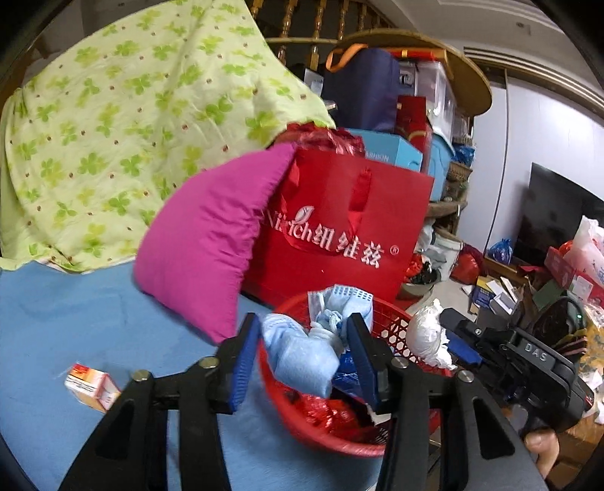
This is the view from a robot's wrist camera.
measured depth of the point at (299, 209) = 42 cm
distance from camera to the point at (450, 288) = 155 cm
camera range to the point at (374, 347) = 9 cm
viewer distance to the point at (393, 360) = 8 cm
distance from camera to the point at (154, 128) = 69 cm
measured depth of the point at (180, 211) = 42 cm
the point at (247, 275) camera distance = 50 cm
